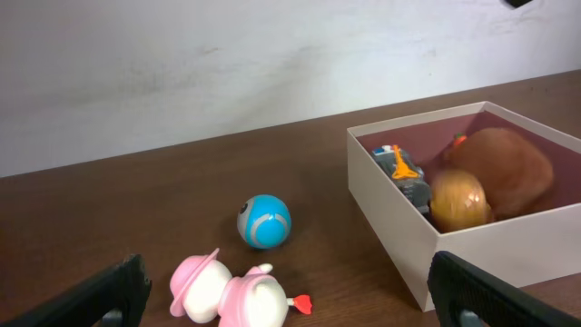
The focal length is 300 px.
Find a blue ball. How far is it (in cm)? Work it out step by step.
Location: (265, 223)
Opposite edges: (264, 195), (264, 248)
Size in pixels = 248 - 195 = 53 px
Real size ≈ 5.5 cm
Distance = focal length · real size / size in pixels = 300 · 5.5 / 53 = 31.1 cm
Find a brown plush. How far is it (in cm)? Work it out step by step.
Location: (497, 155)
Opposite edges: (474, 134), (533, 202)
Size in pixels = √((533 - 474)² + (202 - 134)²) = 90 px
Real size ≈ 8.9 cm
Distance = focal length · real size / size in pixels = 300 · 8.9 / 90 = 29.7 cm
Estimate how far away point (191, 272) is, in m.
0.25
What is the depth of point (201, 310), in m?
0.24
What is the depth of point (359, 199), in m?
0.37
